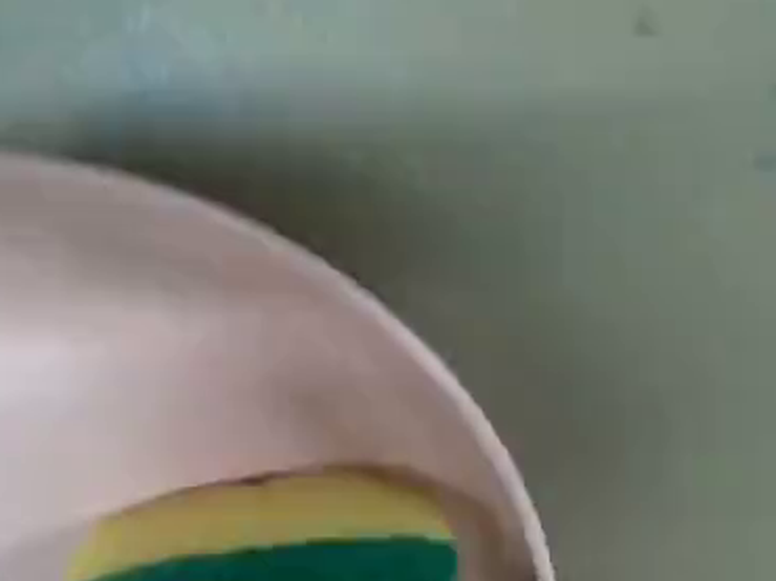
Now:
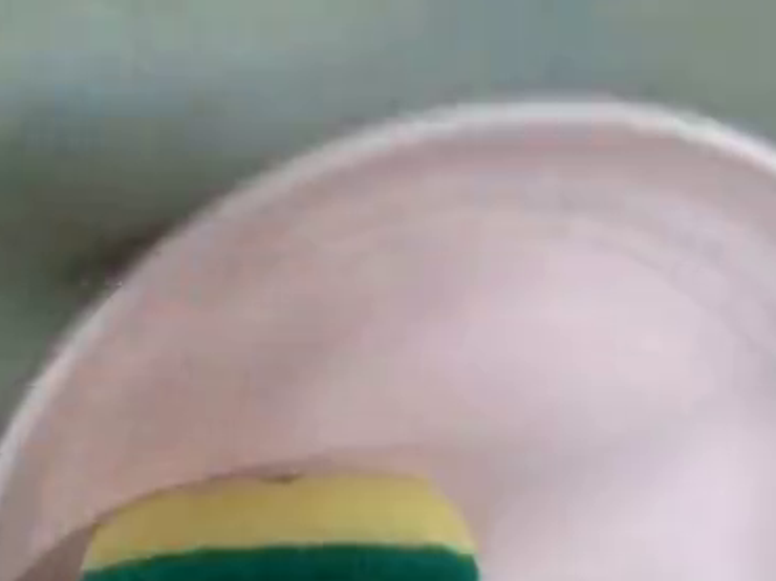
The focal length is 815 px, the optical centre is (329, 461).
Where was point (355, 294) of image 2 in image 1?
out of view
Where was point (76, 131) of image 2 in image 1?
out of view
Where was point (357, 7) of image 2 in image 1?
out of view
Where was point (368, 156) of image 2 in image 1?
out of view
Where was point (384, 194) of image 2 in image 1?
out of view
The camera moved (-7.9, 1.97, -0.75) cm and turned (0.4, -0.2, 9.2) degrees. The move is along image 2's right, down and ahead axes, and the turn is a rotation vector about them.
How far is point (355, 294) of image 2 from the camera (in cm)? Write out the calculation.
In image 1: out of view, so can't triangulate
Depth by eye: about 14.4 cm
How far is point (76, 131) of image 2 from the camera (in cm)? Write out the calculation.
In image 1: out of view, so can't triangulate
Depth by eye: about 13.1 cm
